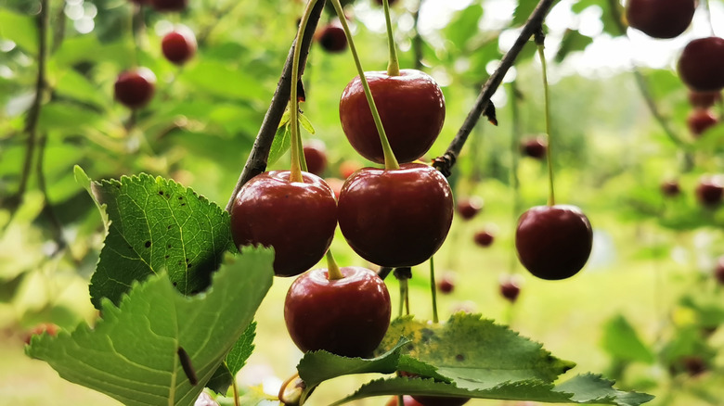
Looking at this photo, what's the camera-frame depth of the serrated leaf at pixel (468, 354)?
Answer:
Roughly 18.8 cm from the viewpoint.
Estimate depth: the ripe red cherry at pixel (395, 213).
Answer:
Approximately 16.5 cm.
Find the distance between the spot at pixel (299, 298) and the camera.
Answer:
It's roughly 17.5 cm from the lens.
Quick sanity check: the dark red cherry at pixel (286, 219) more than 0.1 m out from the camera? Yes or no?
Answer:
yes
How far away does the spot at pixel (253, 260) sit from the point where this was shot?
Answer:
Estimated at 14.1 cm.
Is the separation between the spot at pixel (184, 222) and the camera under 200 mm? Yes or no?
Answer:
yes
